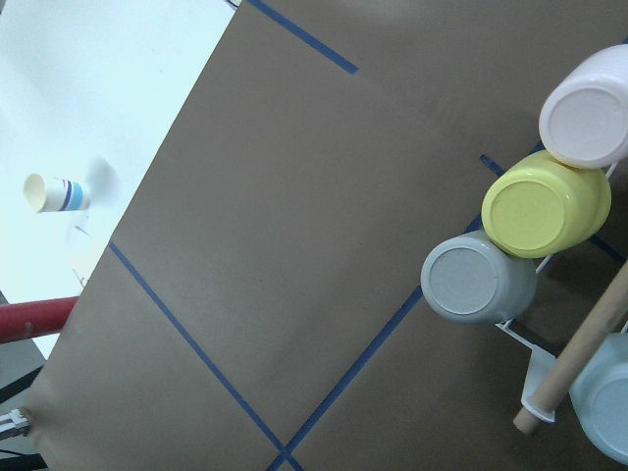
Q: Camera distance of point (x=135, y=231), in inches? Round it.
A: 26in
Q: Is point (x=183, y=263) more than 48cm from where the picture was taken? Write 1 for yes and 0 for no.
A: 1
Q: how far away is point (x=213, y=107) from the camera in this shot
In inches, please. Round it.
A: 24in
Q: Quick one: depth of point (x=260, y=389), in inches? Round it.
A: 22in
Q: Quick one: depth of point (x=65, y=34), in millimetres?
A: 901mm
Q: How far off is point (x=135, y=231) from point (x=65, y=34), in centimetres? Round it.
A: 51cm
